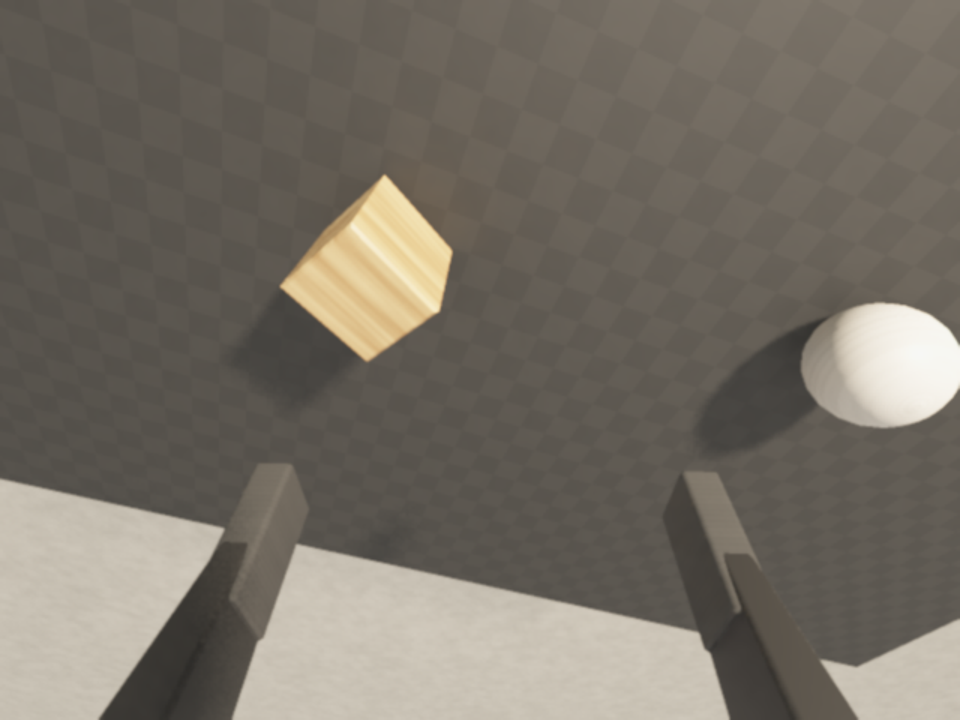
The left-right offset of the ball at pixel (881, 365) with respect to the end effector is 4.5 in to the right.
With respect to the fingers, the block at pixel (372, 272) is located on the left.
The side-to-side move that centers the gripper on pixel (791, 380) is 4.7 in to the right.
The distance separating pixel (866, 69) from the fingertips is 5.7 in.
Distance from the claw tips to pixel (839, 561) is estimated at 10.2 in.
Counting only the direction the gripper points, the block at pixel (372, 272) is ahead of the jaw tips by 1.7 in.
